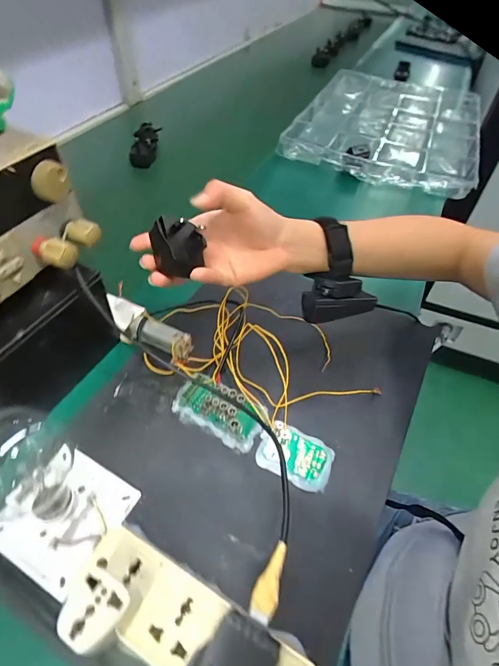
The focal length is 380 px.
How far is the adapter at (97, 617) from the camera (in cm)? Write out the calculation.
Opposite edges: (109, 574), (74, 653)
Real span: about 5.5 cm
Span in the image = sqrt((109 - 74)^2 + (653 - 574)^2) = 86 px
Depth = focal length * real span / span in the image = 380 * 5.5 / 86 = 24.3 cm
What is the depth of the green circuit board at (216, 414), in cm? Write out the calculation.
Opposite edges: (179, 389), (259, 434)
Real span: about 9.0 cm
Span in the image = sqrt((259 - 179)^2 + (434 - 389)^2) = 92 px
Depth = focal length * real span / span in the image = 380 * 9.0 / 92 = 37.2 cm
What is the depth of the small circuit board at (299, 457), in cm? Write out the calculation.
Opposite edges: (260, 440), (330, 474)
Real span: about 7.3 cm
Span in the image = sqrt((330 - 260)^2 + (474 - 440)^2) = 78 px
Depth = focal length * real span / span in the image = 380 * 7.3 / 78 = 35.6 cm
